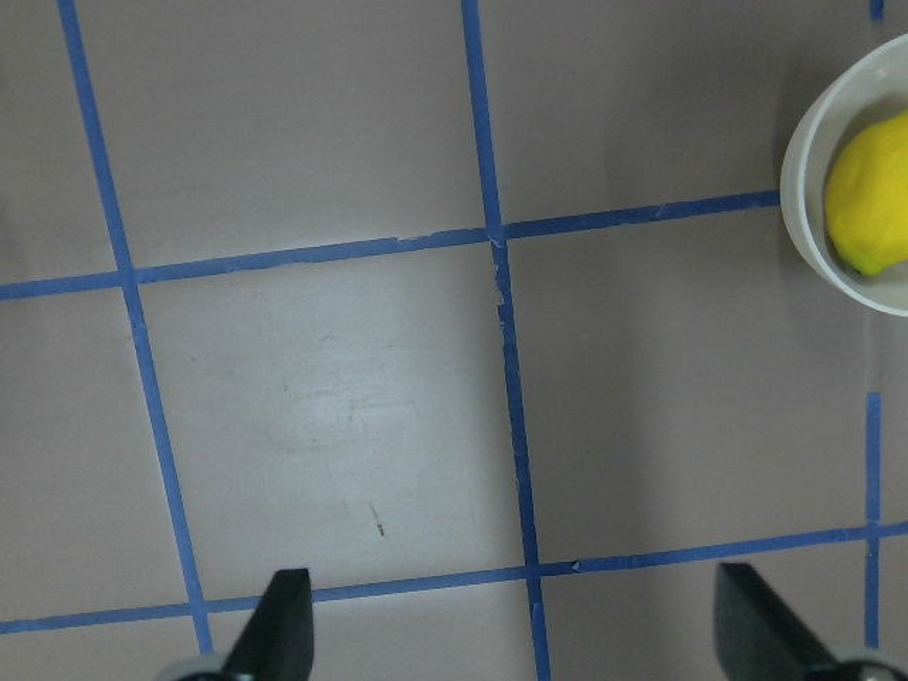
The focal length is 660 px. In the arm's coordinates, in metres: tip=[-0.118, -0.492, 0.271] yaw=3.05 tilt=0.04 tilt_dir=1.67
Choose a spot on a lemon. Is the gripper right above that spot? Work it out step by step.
Lemon: at (868, 178)
Going straight down, the gripper lands at: (476, 365)
Gap right in the picture ≈ 0.219 m
Gap up in the picture ≈ 0.112 m
Picture right, in the arm's axes = (cos(yaw), sin(yaw)) = (cos(3.05), sin(3.05)) = (-0.996, 0.091)
Picture up, in the arm's axes = (-sin(yaw), cos(yaw)) = (-0.091, -0.996)
Move = gap right × picture right + gap up × picture up = 0.219 × (-0.996, 0.091) + 0.112 × (-0.091, -0.996) = (-0.228, -0.092) m
Goal = tip + move = (-0.118, -0.492) + (-0.228, -0.092) = (-0.346, -0.584) m
Length of the move = √((-0.228)² + (-0.092)²) = 0.246 m
Lined up (within 0.02 m)? 0.246 ≥ 0.02, so no
